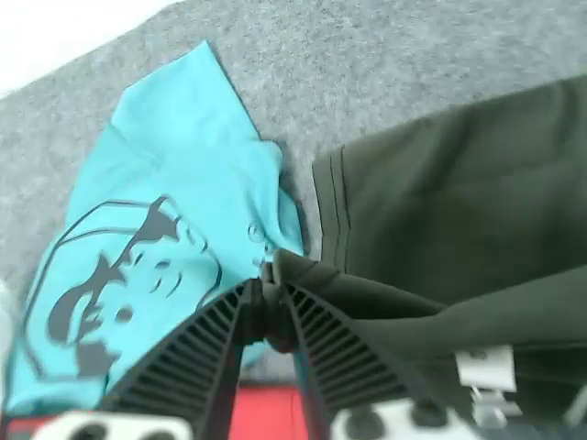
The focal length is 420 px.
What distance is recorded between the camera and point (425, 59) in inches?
10.14

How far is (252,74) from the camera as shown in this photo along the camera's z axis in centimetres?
27.4

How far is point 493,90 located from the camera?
0.805ft

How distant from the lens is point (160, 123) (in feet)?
0.951

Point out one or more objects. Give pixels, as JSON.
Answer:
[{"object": "white sewn-in label", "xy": [482, 368]}]

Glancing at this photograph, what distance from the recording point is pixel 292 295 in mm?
121

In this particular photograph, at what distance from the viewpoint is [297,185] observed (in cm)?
26.4

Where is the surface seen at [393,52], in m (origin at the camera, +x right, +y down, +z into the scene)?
(0.068, -0.103, 0.263)

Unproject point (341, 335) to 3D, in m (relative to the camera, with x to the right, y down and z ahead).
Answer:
(0.014, 0.029, 0.102)

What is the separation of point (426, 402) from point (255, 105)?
222 mm

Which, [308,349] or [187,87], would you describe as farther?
[187,87]

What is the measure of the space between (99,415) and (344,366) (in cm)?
4.9

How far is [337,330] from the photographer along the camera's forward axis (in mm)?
102

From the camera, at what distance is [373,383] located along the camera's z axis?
3.38 inches

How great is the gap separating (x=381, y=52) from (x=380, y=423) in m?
0.241

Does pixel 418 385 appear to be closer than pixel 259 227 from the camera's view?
Yes
